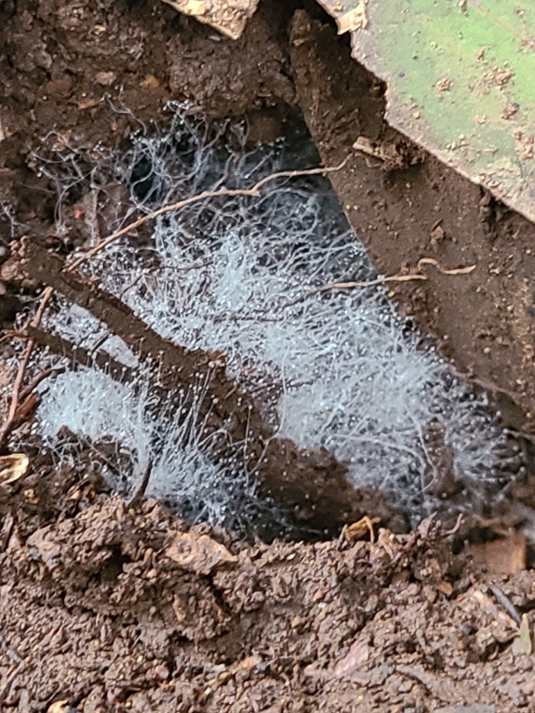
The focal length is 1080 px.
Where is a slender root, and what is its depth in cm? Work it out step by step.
Position in the image: (198, 198)
Edge pixels: (65, 269), (350, 157)
Span in pixels = sqrt((350 - 65)**2 + (269 - 157)**2) = 306 px
True span ~ 4.9 cm
Depth = focal length * true span / span in pixels = 1080 * 4.9 / 306 = 17.3 cm
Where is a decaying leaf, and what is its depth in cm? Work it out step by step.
Position in the image: (198, 553)
Edge pixels: (167, 547), (237, 560)
Span in pixels = sqrt((237 - 167)**2 + (560 - 547)**2) = 71 px
True span ~ 1.2 cm
Depth = focal length * true span / span in pixels = 1080 * 1.2 / 71 = 18.3 cm
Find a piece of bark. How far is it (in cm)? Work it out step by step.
Position in the image: (229, 411)
Edge pixels: (24, 242), (400, 522)
Span in pixels = sqrt((400 - 24)**2 + (522 - 242)**2) = 469 px
True span ~ 8.7 cm
Depth = focal length * true span / span in pixels = 1080 * 8.7 / 469 = 20.0 cm
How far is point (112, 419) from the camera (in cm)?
20.6
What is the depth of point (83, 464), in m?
0.20
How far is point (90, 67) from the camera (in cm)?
20.1
